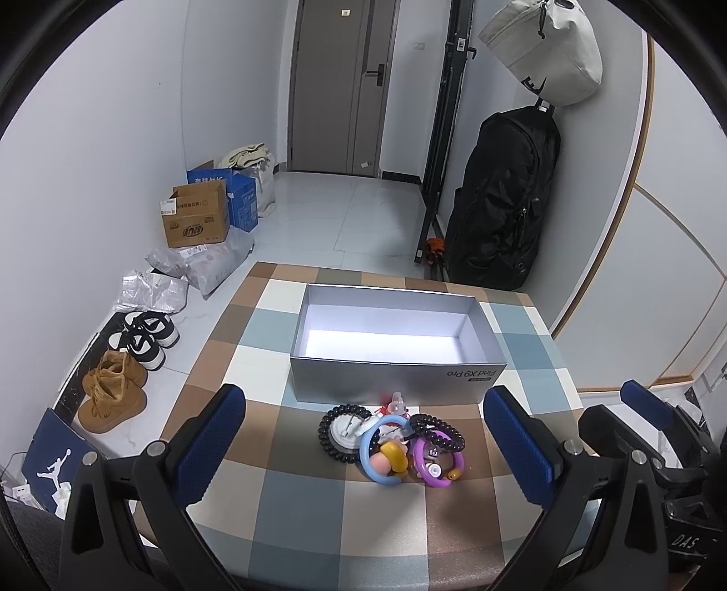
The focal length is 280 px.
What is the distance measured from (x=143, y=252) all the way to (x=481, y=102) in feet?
4.935

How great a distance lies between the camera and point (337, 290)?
0.927ft

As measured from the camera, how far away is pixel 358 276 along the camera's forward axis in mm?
410

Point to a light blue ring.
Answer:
(377, 450)

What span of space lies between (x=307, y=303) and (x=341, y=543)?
0.223m

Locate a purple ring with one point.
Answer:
(439, 464)

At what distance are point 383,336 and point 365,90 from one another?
2.428 meters

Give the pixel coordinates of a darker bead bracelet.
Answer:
[436,430]

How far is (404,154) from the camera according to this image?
87.30 inches

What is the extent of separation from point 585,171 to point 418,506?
574 millimetres

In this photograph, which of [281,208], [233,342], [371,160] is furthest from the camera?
[371,160]

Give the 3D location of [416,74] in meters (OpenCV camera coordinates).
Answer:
(0.449, -1.971, 1.696)

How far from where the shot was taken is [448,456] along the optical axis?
0.213 meters

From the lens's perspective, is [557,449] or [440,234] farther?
[440,234]

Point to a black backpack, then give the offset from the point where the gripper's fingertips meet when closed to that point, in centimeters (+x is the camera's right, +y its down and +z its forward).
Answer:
(500, 196), offset (26.6, -25.5, 33.2)

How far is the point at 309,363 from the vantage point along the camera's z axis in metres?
0.208

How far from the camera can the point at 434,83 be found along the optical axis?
1.728m

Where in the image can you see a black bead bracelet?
(325, 436)

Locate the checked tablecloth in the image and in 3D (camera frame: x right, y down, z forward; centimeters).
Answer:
[318, 505], at (-3.3, 14.7, 17.3)

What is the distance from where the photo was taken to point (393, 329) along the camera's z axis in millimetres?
315

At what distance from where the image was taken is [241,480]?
6.99 inches

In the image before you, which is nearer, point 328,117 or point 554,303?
point 554,303

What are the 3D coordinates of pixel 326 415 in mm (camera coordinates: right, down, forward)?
(-31, 91, 229)
